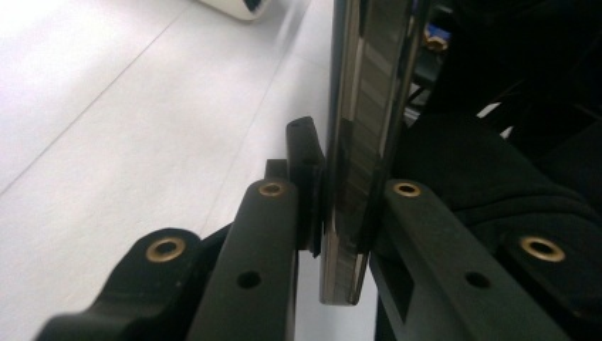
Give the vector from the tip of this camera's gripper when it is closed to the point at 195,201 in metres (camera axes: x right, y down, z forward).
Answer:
(-0.065, 0.022, 0.068)

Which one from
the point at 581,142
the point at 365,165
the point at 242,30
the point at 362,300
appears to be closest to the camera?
the point at 365,165

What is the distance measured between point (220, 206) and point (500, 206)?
0.607ft

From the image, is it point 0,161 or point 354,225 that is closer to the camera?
point 354,225

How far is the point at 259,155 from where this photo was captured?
0.208 m

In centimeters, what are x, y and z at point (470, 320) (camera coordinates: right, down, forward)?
(2.5, 2.2, 4.5)

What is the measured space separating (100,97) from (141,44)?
2.29 inches

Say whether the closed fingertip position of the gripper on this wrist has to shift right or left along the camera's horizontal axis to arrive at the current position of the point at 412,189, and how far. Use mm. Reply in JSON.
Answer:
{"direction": "right", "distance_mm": 26}

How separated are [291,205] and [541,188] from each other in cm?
21.0

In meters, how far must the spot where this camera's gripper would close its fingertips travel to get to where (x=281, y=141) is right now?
0.116

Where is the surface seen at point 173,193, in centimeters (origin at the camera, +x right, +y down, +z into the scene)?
(-7.2, 1.3, 17.4)

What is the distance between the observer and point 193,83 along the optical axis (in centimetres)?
22.2

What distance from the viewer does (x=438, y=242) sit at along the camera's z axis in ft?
0.205

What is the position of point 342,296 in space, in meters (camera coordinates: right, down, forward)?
(0.014, 0.041, 0.102)

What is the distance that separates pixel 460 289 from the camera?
0.051 metres

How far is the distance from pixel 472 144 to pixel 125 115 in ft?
0.868

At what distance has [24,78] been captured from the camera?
0.181 meters

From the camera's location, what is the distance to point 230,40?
26.0 centimetres

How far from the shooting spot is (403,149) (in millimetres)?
276

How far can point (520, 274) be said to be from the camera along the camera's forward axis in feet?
0.191

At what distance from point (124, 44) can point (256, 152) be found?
0.125 meters

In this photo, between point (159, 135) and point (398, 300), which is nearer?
point (398, 300)

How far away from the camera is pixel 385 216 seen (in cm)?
7.9

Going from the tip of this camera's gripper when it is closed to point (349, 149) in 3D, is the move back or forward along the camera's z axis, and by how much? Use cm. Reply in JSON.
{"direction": "back", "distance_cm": 3.7}

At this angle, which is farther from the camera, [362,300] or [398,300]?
[362,300]

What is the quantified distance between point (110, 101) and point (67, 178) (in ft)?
0.187

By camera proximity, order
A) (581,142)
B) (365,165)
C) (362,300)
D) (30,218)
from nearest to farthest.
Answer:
(365,165) → (30,218) → (362,300) → (581,142)
